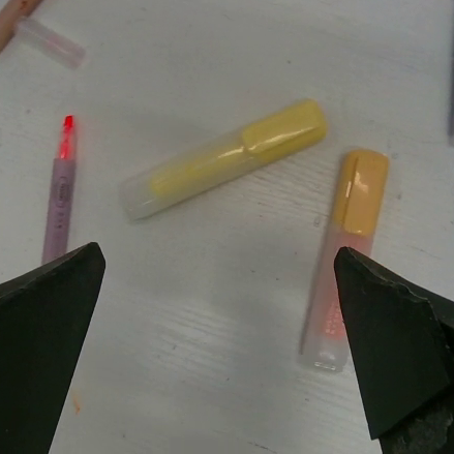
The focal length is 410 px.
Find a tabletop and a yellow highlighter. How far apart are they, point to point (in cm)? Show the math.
Tabletop: at (215, 20), depth ~ 23.3 cm
Yellow highlighter: at (224, 159), depth ~ 21.8 cm
Gap in the image plane ~ 8.3 cm
Depth gap = 23.3 - 21.8 = 1.5 cm
Total distance = sqrt(gap in the image plane**2 + depth gap**2) = sqrt(8.3**2 + 1.5**2) = 8.4 cm
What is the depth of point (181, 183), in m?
0.221
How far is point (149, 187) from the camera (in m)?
0.227
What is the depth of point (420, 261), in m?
0.223
